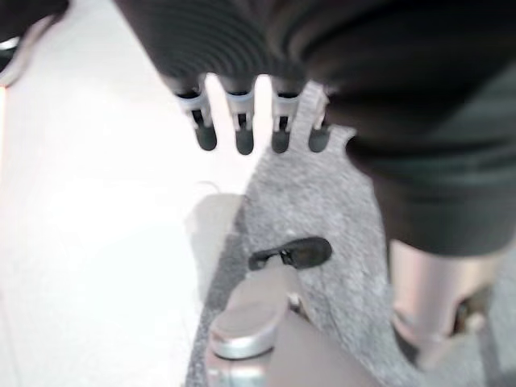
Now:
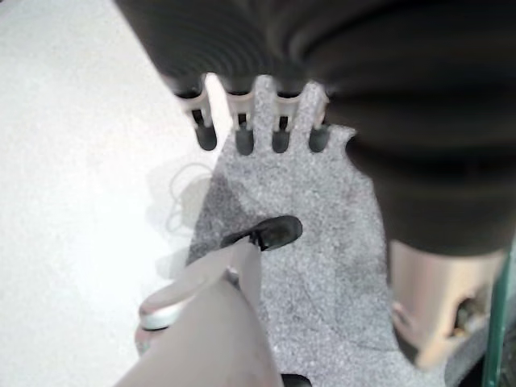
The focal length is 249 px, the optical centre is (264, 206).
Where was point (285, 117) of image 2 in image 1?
on the gripper
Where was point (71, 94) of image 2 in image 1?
[121, 108]
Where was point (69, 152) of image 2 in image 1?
[114, 161]
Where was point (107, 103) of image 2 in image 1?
[153, 118]
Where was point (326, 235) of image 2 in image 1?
[355, 260]
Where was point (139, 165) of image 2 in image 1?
[177, 178]
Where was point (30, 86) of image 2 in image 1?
[84, 98]
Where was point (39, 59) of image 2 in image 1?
[95, 74]
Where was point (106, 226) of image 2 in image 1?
[140, 233]
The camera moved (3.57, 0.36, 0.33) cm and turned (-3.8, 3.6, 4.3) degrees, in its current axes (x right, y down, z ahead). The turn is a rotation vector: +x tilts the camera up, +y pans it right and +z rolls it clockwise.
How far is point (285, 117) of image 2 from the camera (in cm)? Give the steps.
Match in image 1: it moves with the camera, so can't triangulate
Estimated depth ≈ 14.3 cm
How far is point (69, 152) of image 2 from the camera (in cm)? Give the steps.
Match in image 1: (114, 161)
Lens distortion: small
With the camera's turn undone = (114, 161) rotated by (3.8, -3.6, -4.3) degrees = (86, 154)
Shift in x = 86 - 69 = 17 px
Pixels from centre = 86 - 264 = -178 px
Depth = (focal length × move right - pixels from centre × move ahead) / shift = (249 × 3.57 - (-178) × 0.33) / 17 = (888.93 - (-58.74)) / 17 = 947.67 / 17 = 55.7 cm
